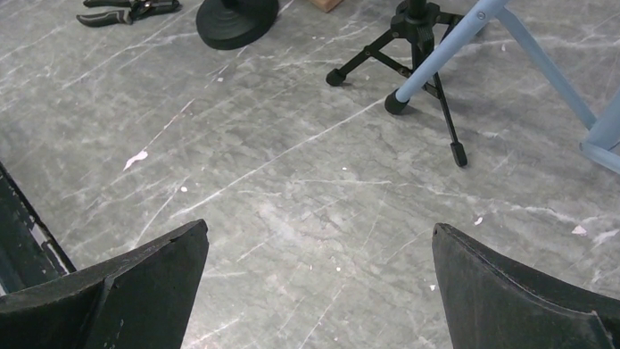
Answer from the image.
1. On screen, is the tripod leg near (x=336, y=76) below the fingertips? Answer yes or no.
no
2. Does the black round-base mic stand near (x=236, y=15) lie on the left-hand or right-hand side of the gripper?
left
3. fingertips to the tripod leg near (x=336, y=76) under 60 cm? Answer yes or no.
yes
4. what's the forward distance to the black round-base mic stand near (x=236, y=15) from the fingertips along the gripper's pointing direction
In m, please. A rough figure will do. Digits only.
0.38
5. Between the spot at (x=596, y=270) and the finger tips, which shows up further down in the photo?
the spot at (x=596, y=270)
